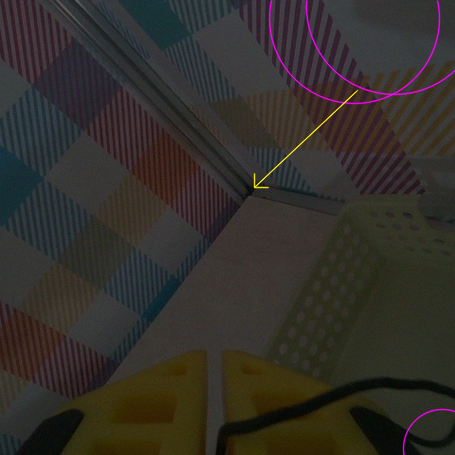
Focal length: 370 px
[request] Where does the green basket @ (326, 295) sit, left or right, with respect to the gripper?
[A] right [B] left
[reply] A
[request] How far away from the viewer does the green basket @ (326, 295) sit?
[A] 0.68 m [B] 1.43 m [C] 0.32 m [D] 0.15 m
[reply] C
